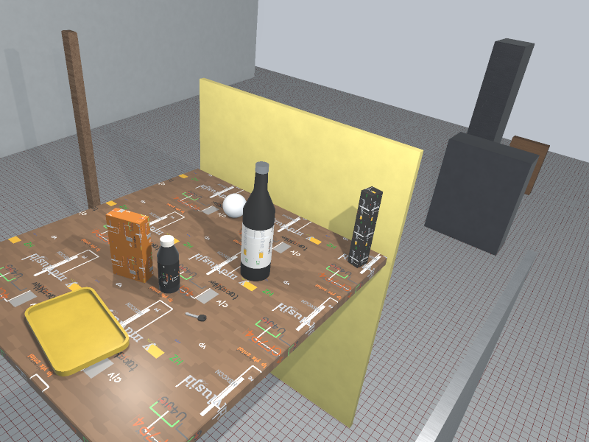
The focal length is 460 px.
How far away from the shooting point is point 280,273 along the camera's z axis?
3.866ft

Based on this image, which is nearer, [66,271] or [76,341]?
[76,341]

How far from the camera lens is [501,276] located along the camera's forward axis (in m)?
2.644

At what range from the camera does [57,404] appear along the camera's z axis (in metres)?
0.800

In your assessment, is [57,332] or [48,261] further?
[48,261]

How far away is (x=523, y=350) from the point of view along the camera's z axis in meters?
2.149

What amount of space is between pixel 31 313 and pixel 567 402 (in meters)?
2.017

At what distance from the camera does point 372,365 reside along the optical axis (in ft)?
6.493

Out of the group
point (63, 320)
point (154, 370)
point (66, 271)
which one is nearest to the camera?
point (154, 370)

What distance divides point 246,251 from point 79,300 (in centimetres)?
38.6

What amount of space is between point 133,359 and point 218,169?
2.819 ft

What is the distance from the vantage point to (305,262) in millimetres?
1230

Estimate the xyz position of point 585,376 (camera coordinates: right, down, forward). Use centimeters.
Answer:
(129.8, 69.4, 204.5)

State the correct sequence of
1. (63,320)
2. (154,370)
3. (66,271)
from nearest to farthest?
(154,370) < (63,320) < (66,271)

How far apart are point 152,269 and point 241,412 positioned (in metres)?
0.865

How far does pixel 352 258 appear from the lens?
4.043 ft

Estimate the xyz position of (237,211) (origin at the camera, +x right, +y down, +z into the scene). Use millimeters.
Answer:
(-168, -29, 1351)

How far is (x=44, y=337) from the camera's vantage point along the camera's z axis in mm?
920

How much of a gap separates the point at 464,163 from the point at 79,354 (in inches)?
94.78

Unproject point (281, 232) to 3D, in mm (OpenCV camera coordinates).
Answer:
(-38, 33, 1346)

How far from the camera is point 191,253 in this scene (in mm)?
1214

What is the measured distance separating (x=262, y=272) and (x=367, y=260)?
0.982 feet

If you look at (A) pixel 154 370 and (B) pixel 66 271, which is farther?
(B) pixel 66 271
